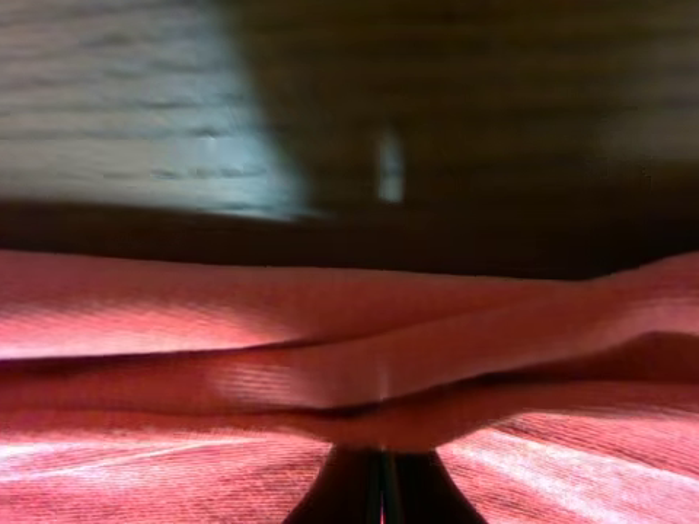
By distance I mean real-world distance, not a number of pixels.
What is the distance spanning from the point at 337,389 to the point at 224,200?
0.036 metres

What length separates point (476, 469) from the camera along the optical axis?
0.302ft

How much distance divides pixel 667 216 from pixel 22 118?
86mm

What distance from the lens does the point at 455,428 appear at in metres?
0.078

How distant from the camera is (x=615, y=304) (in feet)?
0.220

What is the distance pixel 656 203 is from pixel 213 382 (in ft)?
0.246

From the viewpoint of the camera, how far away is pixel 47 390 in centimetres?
9.1

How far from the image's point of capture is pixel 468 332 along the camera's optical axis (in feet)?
0.239

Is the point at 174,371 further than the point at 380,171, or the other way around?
the point at 174,371

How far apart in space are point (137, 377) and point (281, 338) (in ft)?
0.099

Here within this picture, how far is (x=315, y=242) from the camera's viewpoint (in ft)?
0.234

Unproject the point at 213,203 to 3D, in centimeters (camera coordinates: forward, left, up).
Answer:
(6.9, 1.9, 0.8)

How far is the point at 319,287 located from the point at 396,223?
16mm

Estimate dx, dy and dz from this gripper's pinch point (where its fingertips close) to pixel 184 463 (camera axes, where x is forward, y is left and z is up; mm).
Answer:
(3, 39, -6)

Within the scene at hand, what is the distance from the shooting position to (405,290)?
0.073m

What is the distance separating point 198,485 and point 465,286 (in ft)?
0.233

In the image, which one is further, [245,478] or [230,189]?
[245,478]

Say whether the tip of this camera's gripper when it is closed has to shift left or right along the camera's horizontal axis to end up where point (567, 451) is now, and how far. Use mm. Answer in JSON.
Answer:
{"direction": "right", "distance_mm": 34}

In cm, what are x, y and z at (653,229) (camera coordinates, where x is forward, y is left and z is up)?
(6.3, -4.2, 0.5)

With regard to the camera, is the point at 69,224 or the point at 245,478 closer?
the point at 69,224

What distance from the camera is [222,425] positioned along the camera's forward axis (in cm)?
8.6

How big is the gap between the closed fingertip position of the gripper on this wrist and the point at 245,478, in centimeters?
2.9

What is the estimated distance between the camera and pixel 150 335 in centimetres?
7.9

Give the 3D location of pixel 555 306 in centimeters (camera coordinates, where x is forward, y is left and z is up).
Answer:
(6.9, -3.1, -0.7)
